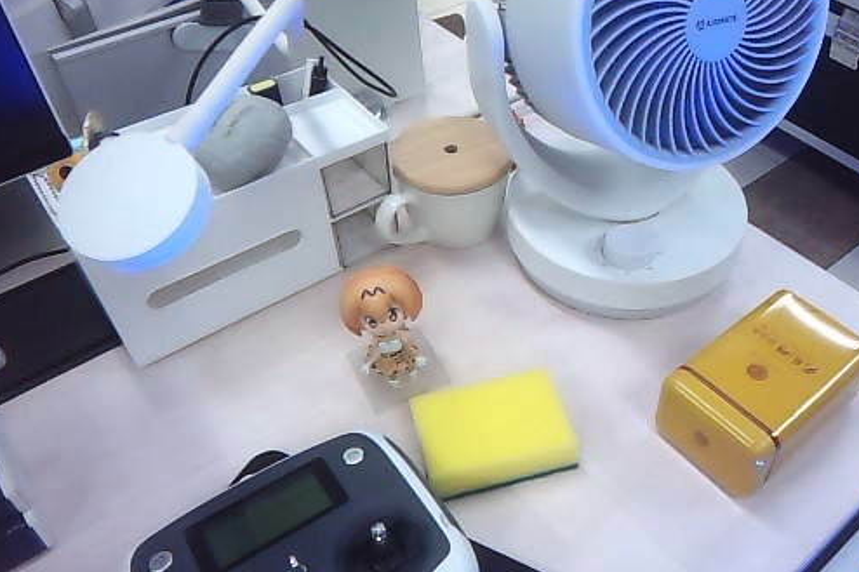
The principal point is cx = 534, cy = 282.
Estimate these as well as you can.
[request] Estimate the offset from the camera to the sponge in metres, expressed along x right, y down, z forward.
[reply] (-0.025, 0.101, 0.529)
